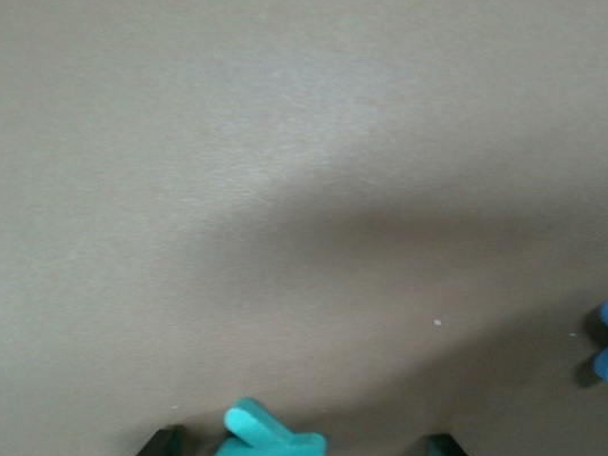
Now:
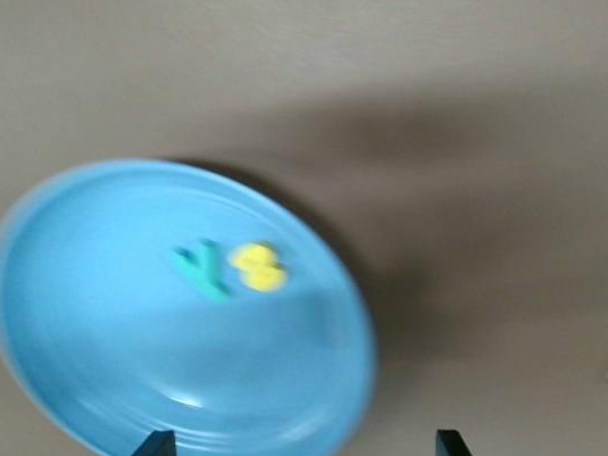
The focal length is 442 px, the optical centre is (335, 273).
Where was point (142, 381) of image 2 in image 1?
out of view
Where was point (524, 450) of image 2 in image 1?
out of view
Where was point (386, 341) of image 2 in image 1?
out of view
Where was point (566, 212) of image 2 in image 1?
[80, 393]
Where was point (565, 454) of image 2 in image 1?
out of view
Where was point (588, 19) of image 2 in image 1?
out of view
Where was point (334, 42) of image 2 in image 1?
out of view
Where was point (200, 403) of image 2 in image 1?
out of view
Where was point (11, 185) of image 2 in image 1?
out of view
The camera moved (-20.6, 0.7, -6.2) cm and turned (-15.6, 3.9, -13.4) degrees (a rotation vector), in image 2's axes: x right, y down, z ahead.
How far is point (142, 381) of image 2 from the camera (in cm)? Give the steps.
Same point in image 1: out of view, so can't triangulate
Depth by eye: about 25.6 cm
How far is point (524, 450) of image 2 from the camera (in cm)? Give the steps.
Same point in image 1: out of view, so can't triangulate
Depth by eye: about 26.6 cm
